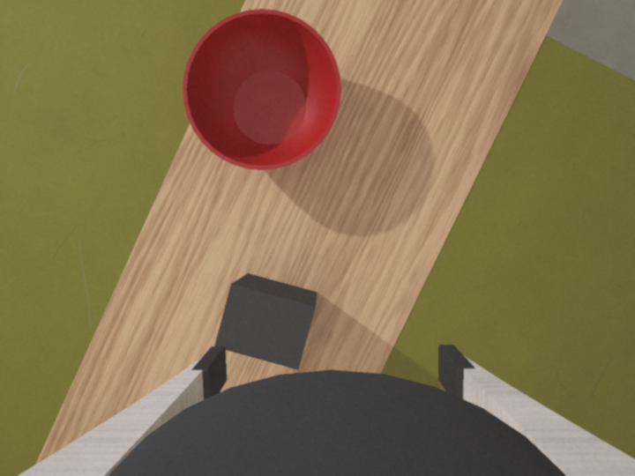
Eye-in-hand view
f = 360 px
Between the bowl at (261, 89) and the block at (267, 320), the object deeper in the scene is the bowl.
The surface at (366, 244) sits 0.291 meters from the camera.
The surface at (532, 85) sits 0.285 meters from the camera.
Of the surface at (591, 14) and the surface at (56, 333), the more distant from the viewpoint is the surface at (591, 14).
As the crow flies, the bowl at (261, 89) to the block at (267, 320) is 0.180 meters.
